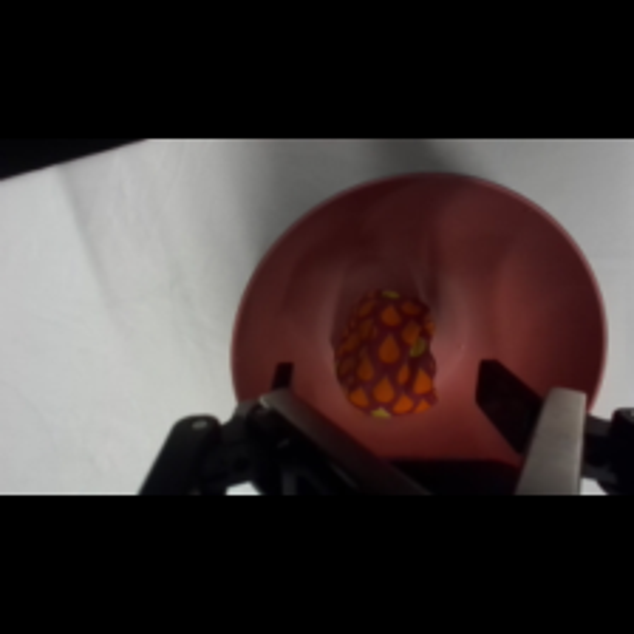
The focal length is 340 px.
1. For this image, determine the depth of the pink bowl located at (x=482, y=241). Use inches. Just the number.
6.9
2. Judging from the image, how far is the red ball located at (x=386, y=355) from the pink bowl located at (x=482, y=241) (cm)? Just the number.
7.7
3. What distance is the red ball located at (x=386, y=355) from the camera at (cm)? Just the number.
16.5
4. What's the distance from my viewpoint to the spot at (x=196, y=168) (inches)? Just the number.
7.8
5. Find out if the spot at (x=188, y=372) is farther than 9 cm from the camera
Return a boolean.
true
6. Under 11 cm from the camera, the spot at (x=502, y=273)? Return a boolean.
false
